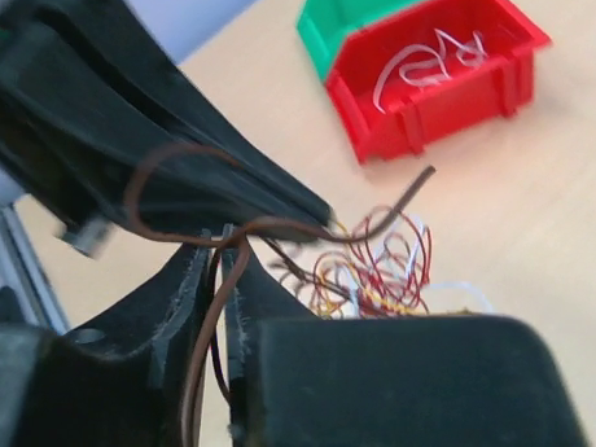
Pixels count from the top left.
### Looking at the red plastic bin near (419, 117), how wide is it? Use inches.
5.1 in.

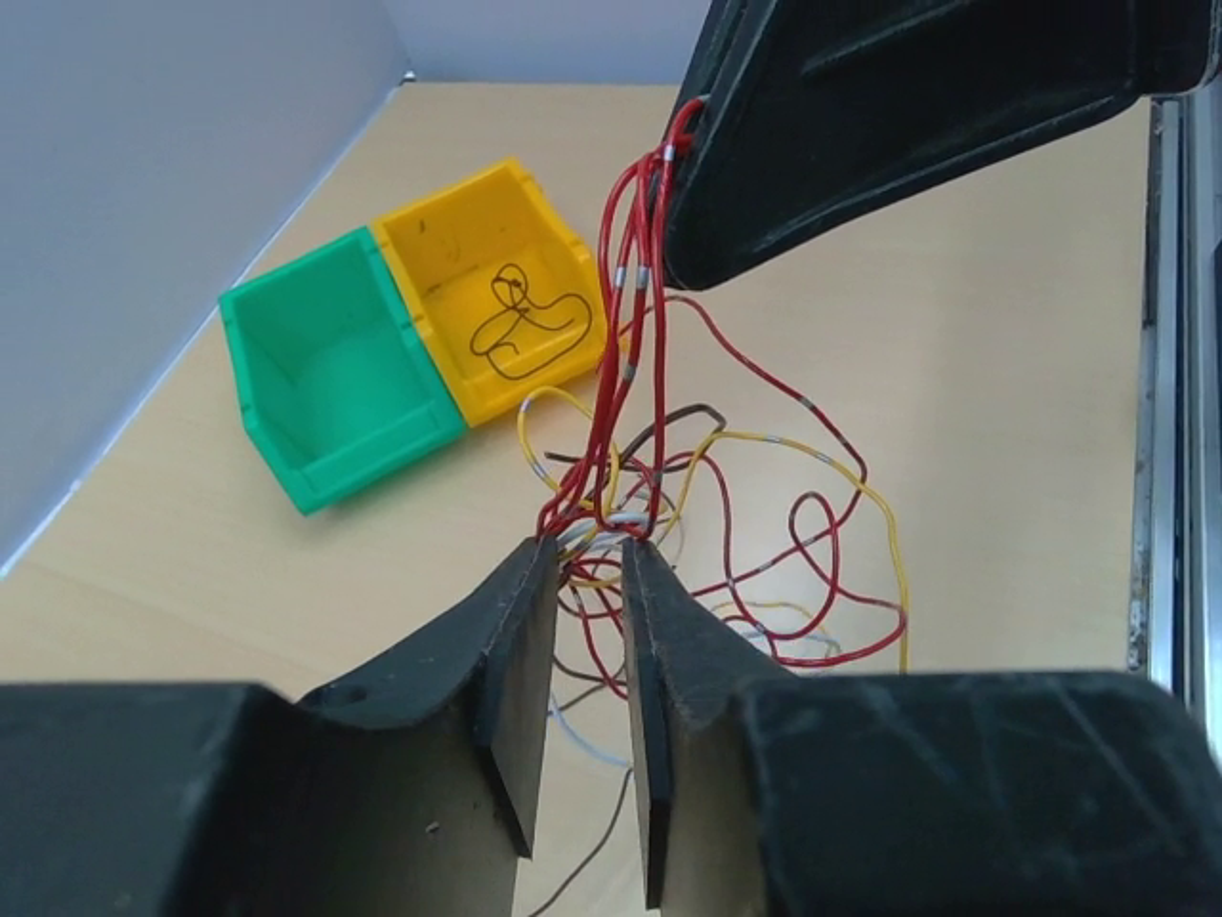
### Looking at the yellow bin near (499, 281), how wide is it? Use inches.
4.8 in.

